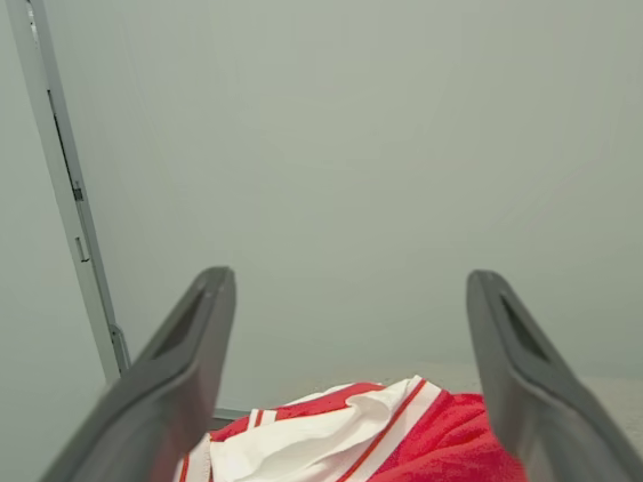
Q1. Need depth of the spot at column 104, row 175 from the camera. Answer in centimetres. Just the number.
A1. 97.2

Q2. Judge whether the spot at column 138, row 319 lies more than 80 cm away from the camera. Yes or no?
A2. yes

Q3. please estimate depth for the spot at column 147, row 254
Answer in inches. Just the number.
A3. 39.0

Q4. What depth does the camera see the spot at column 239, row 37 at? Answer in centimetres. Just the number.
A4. 81.1

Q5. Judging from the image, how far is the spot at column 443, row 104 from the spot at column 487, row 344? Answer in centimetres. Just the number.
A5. 69.0

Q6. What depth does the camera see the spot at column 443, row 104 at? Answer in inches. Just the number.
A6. 29.1

